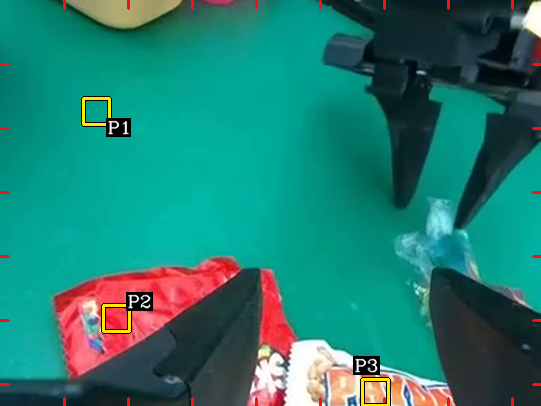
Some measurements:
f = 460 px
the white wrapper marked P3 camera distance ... 0.18 m.
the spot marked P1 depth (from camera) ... 0.27 m.
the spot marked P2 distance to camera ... 0.18 m.
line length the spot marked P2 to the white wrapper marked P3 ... 0.11 m.
